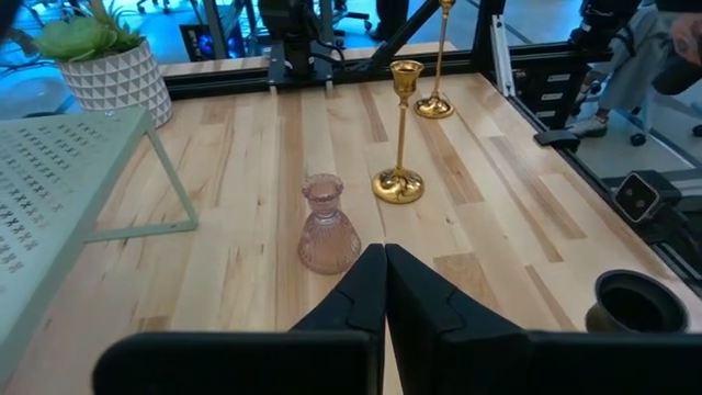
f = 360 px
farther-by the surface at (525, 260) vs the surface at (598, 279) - 21.5 cm
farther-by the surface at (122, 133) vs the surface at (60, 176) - 4.1 cm
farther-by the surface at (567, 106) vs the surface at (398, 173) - 33.4 cm
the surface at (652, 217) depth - 37.9 cm
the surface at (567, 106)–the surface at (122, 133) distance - 85.0 cm
